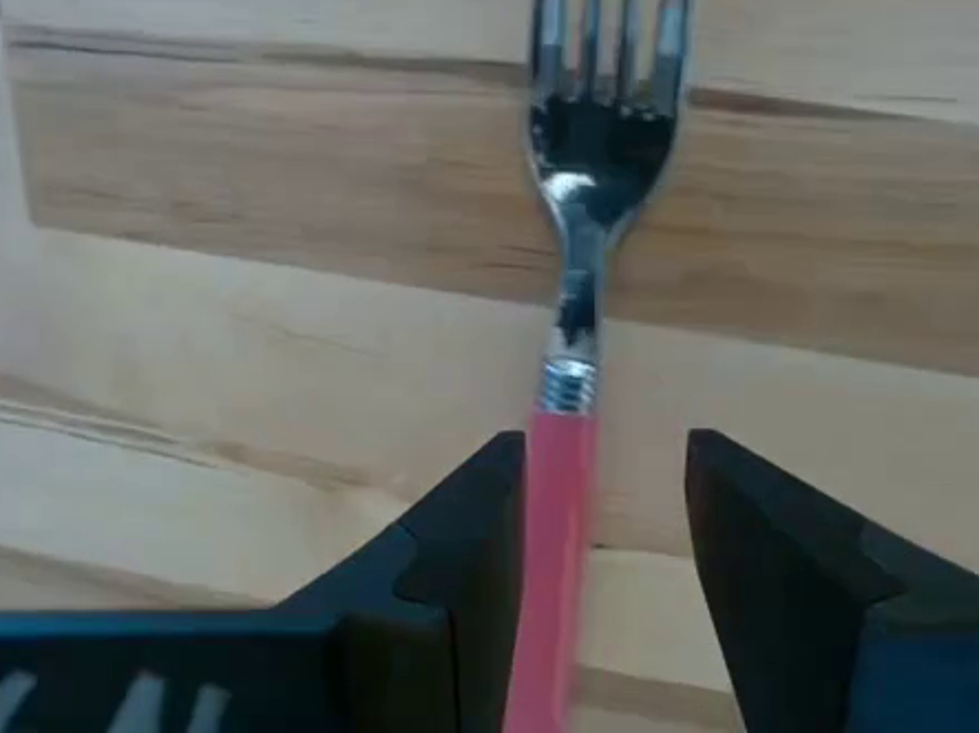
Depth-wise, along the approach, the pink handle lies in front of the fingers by 2.1 centimeters.
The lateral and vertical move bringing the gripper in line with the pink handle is 0.7 centimeters to the left and 1.4 centimeters down.
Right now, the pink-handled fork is 5.7 centimeters from the gripper tips.
